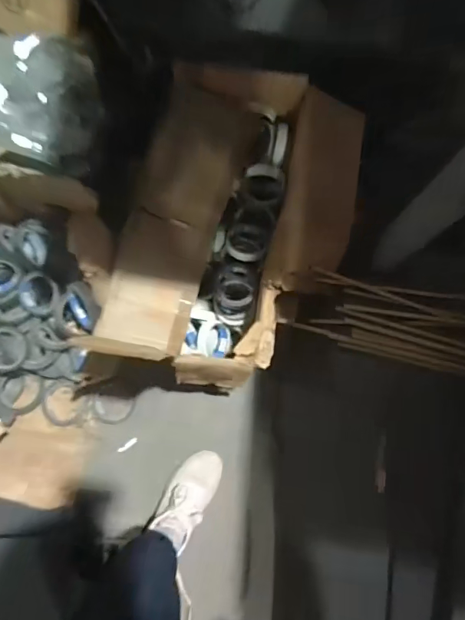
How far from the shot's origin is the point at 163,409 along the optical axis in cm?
104.2

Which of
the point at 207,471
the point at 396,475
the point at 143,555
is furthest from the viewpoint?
the point at 207,471

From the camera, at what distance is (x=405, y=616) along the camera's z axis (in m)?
0.806

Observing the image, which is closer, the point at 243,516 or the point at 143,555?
the point at 143,555

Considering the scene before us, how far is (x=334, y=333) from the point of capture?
2.858 ft

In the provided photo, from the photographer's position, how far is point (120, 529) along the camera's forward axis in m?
0.994

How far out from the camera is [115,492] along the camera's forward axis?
1.008 metres

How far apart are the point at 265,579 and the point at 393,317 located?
2.097 ft

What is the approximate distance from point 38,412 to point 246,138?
0.783m

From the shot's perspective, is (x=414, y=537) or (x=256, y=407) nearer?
(x=414, y=537)

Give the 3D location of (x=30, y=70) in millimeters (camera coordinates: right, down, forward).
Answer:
(-396, -469, 866)

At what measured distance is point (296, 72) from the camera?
3.077 feet

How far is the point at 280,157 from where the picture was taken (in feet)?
3.103

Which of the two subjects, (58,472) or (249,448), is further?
(249,448)

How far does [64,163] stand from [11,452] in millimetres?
625

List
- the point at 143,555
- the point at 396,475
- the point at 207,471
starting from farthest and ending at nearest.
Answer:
the point at 207,471 → the point at 396,475 → the point at 143,555

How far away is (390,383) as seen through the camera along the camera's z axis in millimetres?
886

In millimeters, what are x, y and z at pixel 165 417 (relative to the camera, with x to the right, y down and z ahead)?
(-158, 253, 1042)

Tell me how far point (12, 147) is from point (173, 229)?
0.355 metres

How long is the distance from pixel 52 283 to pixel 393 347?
0.710 m

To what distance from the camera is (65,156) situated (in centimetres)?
91.3

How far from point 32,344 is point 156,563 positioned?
51.2cm

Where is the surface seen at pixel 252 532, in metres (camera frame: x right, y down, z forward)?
(0.046, 0.500, 0.991)
